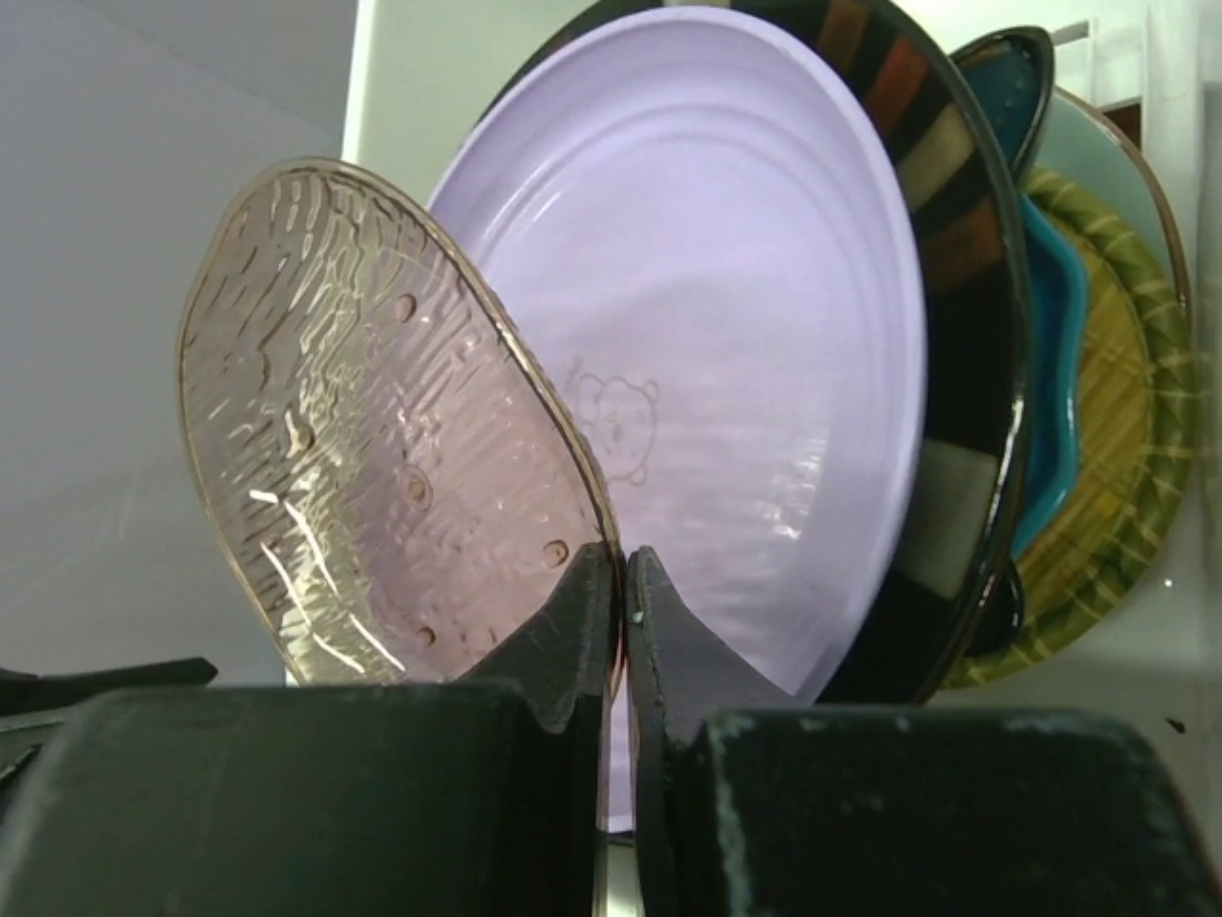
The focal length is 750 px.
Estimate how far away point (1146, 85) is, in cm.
23.6
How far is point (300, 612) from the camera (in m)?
0.20
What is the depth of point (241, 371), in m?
0.19
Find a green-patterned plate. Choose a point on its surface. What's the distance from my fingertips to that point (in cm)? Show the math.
Where the fingertips would meet: at (619, 561), depth ≈ 14.9 cm
Green-patterned plate: at (1138, 392), depth ≈ 20.4 cm
Ahead = object depth - fingertip depth = 20.4 - 14.9 = 5.5 cm
Right of the fingertips ≈ 14.2 cm
Down from the fingertips ≈ -3.9 cm
Total distance = sqrt(ahead^2 + right^2 + down^2) = sqrt(5.5^2 + 14.2^2 + (-3.9)^2) = 15.7 cm
